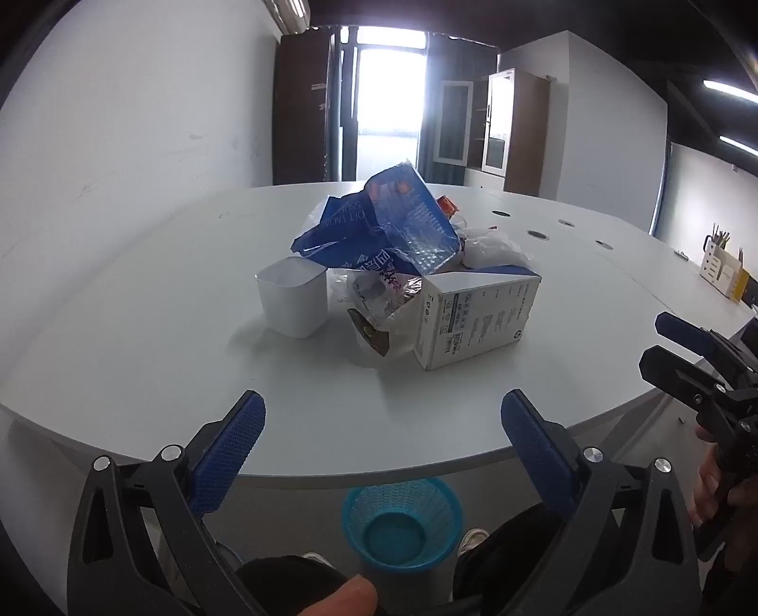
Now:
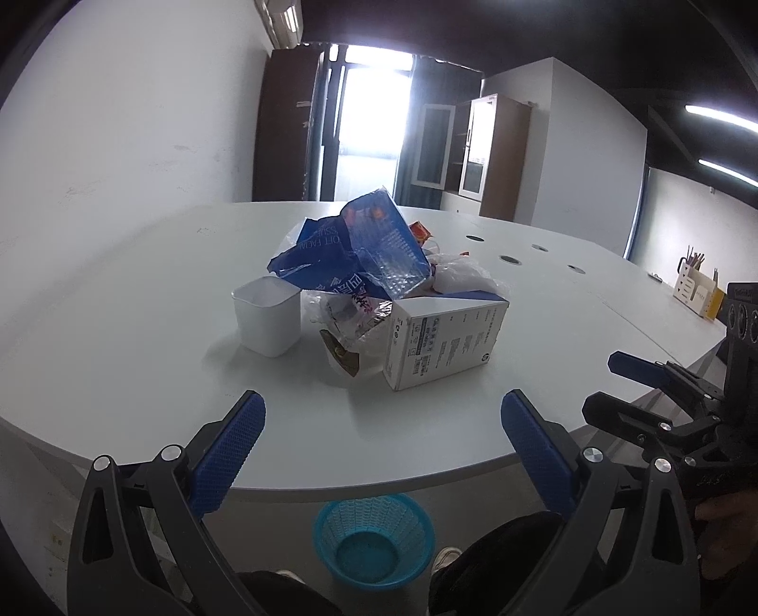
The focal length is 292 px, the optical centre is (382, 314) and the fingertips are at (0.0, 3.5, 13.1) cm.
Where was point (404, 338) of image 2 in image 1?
[435, 315]
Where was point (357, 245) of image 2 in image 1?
[383, 220]
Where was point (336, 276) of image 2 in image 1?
[362, 253]
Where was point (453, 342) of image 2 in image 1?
[485, 319]
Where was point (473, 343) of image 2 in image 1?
[505, 320]
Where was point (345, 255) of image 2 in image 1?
[371, 230]
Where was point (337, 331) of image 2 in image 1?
[366, 310]
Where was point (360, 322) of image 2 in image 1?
[389, 300]
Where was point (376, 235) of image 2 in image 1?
[403, 210]
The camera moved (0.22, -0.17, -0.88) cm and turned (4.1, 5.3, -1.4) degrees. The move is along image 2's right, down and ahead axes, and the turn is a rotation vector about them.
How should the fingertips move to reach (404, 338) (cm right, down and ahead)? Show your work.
Match in image 1: (435, 315)
Lens distortion: small
Without the rotation = (435, 315) rotated by (-4.1, -5.3, 1.4) degrees = (407, 337)
Disparity in x = 407 − 404 = 3 px, too small to triangulate
Depth by eye ≈ 23.2 cm
Right of the camera = (x − centre x) × depth ÷ focal length = (404 − 382) × 23.2 ÷ 292 = 1.7 cm
Down from the camera = (y − centre y) × depth ÷ focal length = (338 − 314) × 23.2 ÷ 292 = 1.9 cm
Offset = (right, down, depth) − fingertips = (1.7, 1.9, 23.2) − (0.0, 3.5, 13.1) = (1.7, -1.6, 10.1) cm
Between the fingers? no
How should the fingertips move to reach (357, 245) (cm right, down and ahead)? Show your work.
Match in image 1: (383, 220)
Lens distortion: small
Without the rotation = (383, 220) rotated by (-4.1, -5.3, 1.4) degrees = (358, 242)
Disparity in y = 242 − 245 = -3 px, too small to triangulate
Depth by eye ≈ 24.9 cm
Right of the camera = (x − centre x) × depth ÷ focal length = (357 − 382) × 24.9 ÷ 292 = -2.1 cm
Down from the camera = (y − centre y) × depth ÷ focal length = (245 − 314) × 24.9 ÷ 292 = -5.9 cm
Offset = (right, down, depth) − fingertips = (-2.1, -5.9, 24.9) − (0.0, 3.5, 13.1) = (-2.1, -9.4, 11.8) cm
Between the fingers? no
